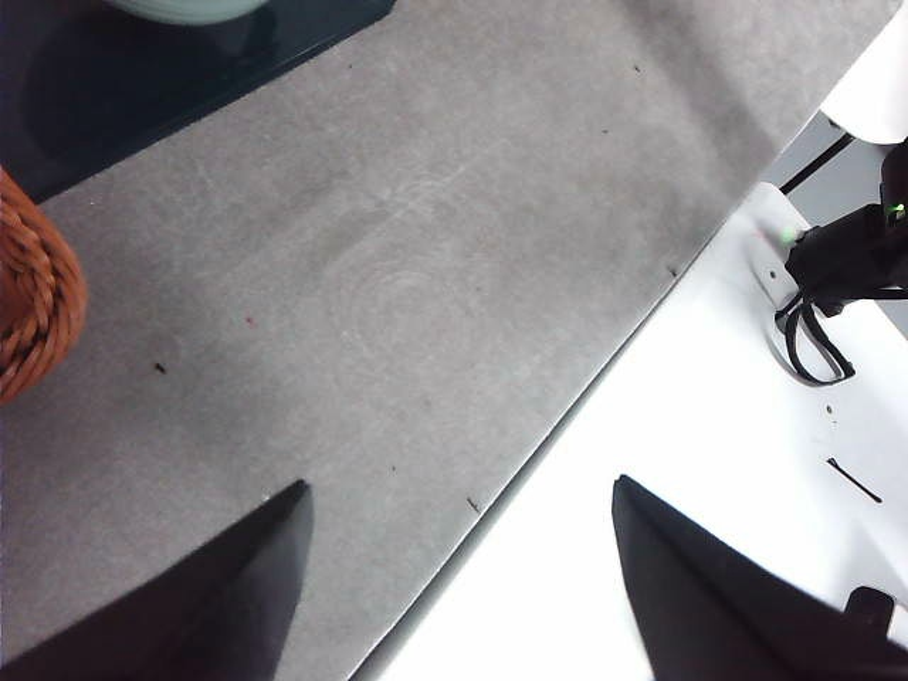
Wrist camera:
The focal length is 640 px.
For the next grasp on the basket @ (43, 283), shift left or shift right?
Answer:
left
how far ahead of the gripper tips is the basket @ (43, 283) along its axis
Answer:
98 mm
